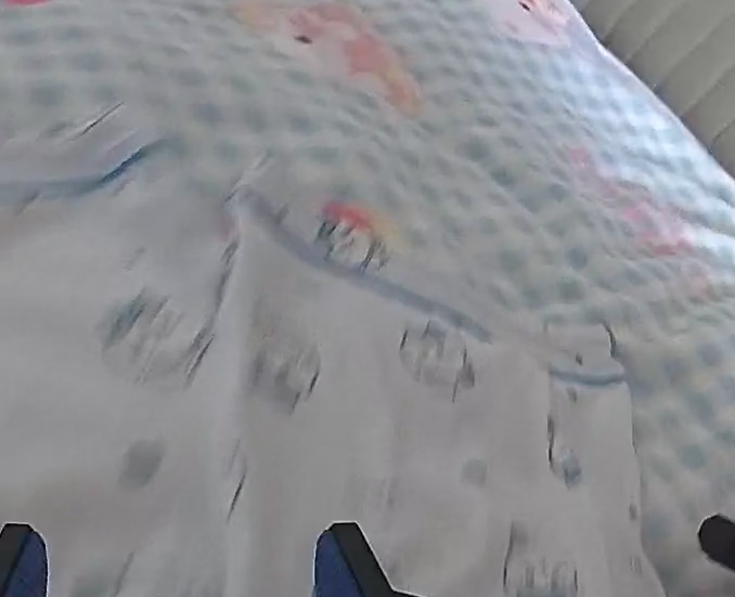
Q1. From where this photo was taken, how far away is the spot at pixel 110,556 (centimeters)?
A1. Close to 16.3 cm.

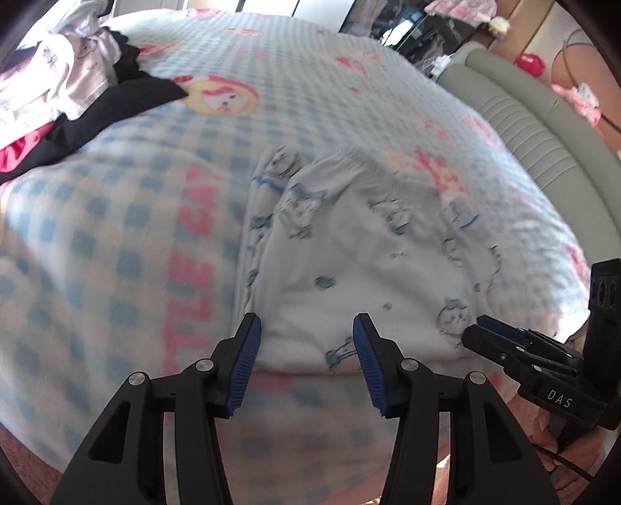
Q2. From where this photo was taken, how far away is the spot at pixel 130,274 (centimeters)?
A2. Close to 9.8 cm.

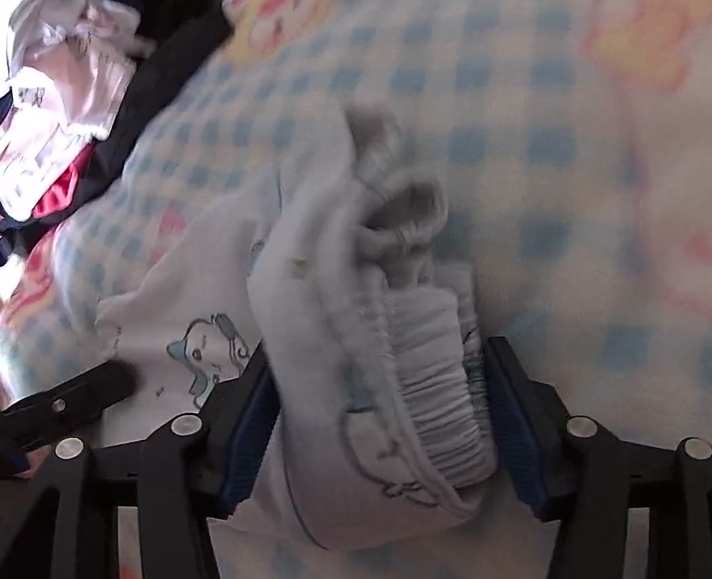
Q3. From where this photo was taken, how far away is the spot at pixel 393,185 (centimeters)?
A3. Close to 11.5 cm.

